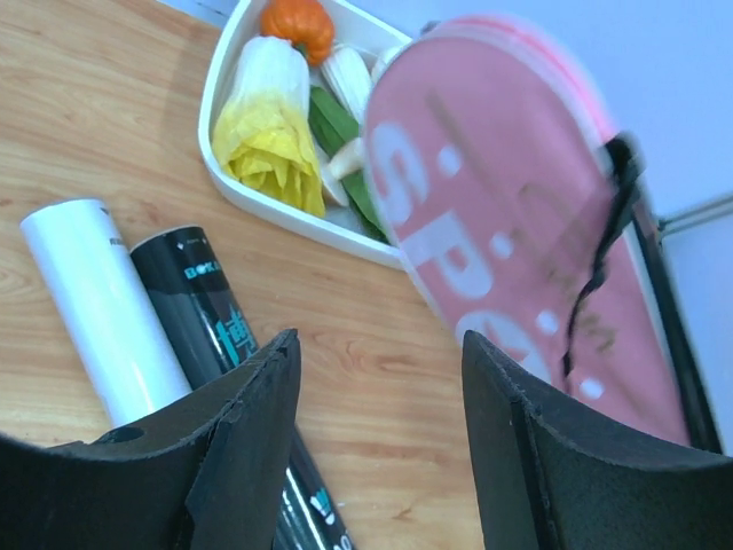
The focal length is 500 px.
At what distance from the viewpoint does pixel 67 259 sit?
0.384m

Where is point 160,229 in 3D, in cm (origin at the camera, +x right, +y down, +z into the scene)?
(-19.7, -4.3, 48.2)

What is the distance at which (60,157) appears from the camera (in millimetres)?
458

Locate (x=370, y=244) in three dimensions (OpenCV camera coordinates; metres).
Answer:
(0.005, -0.030, 0.492)

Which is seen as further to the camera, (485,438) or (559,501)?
(485,438)

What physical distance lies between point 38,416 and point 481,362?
1.363 ft

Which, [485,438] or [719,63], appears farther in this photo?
[719,63]

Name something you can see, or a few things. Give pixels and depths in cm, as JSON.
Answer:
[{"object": "tray", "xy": [235, 195], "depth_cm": 46.4}]

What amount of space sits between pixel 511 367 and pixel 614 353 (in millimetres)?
237

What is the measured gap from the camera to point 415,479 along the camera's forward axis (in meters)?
0.535

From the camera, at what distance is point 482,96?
295 mm

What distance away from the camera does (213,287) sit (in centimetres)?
42.7

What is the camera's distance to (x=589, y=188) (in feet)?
0.886

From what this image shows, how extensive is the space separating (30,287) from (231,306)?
0.545ft

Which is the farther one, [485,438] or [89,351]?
[89,351]

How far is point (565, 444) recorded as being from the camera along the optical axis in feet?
0.216

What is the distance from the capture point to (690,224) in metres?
0.894

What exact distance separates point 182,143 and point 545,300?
0.392 m
